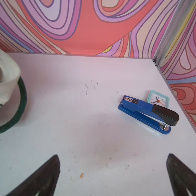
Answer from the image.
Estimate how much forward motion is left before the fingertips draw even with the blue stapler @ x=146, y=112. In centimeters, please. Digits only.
17.6

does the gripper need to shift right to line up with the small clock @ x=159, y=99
yes

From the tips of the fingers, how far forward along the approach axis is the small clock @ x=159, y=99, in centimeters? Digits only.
24.5

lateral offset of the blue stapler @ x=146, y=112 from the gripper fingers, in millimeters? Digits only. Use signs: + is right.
+79

